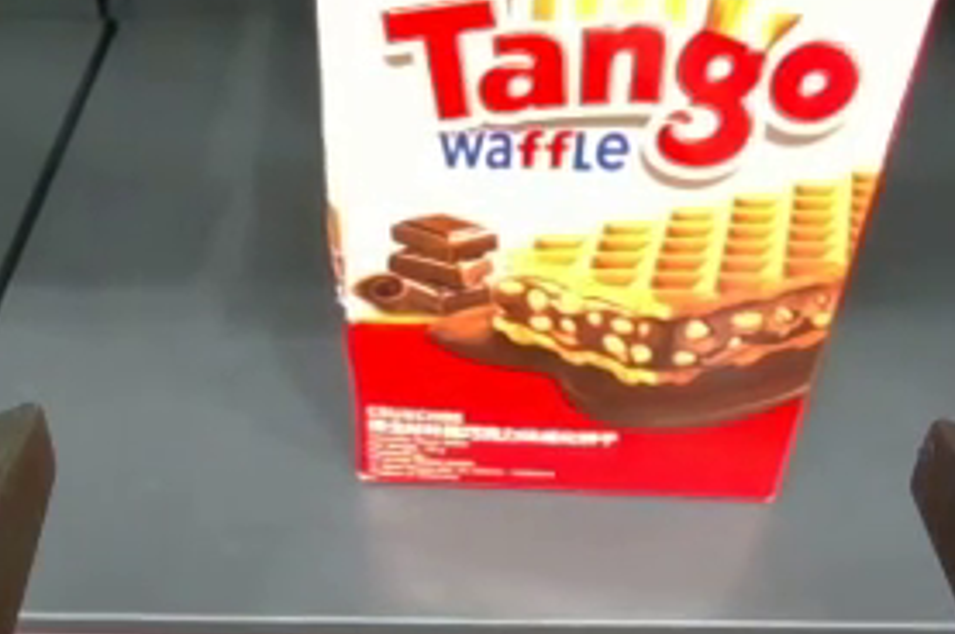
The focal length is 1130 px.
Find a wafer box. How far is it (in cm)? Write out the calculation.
Location: (639, 174)
Edge pixels: (329, 182), (880, 182)
Size in pixels = 880 − 329 = 551 px
True size ≈ 9.7 cm
Depth = focal length × true size / size in pixels = 1130 × 9.7 / 551 = 19.9 cm
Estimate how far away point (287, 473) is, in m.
0.266
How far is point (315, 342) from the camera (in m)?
0.297
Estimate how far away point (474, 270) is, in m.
0.215
